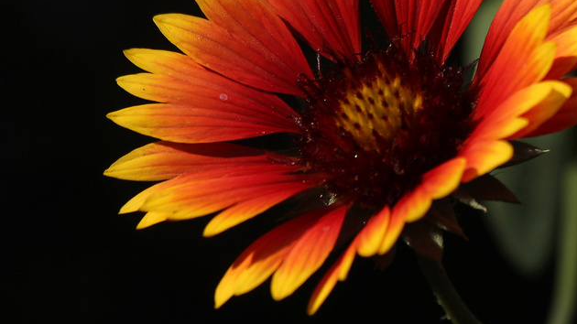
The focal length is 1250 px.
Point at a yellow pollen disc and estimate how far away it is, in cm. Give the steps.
Position in the image: (378, 111)
Edges: (340, 126), (419, 92)
Apparent size = √((419 − 340)² + (126 − 92)²) = 86 px
Actual size ≈ 1.2 cm
Distance from the camera = focal length × actual size ÷ apparent size = 1250 × 1.2 ÷ 86 = 17.4 cm
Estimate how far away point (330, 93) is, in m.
0.176
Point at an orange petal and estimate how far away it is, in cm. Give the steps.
Position in the image: (196, 102)
Edges: (117, 81), (296, 126)
Apparent size = √((296 − 117)² + (126 − 81)²) = 185 px
Actual size ≈ 2.3 cm
Distance from the camera = focal length × actual size ÷ apparent size = 1250 × 2.3 ÷ 185 = 15.5 cm
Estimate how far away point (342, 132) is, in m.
0.169
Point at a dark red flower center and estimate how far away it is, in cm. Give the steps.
Position in the image: (383, 124)
Edges: (302, 161), (462, 84)
Apparent size = √((462 − 302)² + (161 − 84)²) = 178 px
Actual size ≈ 2.4 cm
Distance from the camera = focal length × actual size ÷ apparent size = 1250 × 2.4 ÷ 178 = 16.9 cm
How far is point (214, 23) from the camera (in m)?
0.161
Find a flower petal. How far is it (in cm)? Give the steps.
Position in the image: (225, 193)
Edges: (124, 208), (322, 178)
Apparent size = √((322 − 124)² + (208 − 178)²) = 200 px
Actual size ≈ 2.4 cm
Distance from the camera = focal length × actual size ÷ apparent size = 1250 × 2.4 ÷ 200 = 15.0 cm
